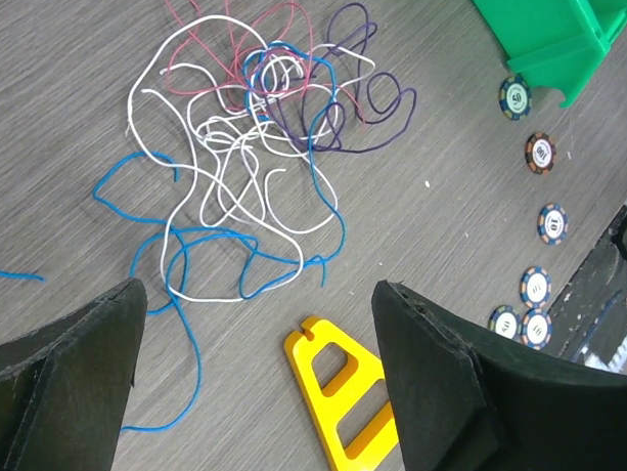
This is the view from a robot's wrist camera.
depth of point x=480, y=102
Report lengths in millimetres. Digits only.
409
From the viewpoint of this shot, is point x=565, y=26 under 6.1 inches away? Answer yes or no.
no
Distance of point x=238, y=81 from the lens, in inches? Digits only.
11.8
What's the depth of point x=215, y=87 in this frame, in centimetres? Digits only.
29.2
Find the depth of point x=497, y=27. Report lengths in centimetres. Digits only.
40.5
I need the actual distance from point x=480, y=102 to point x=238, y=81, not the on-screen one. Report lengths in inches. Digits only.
9.0
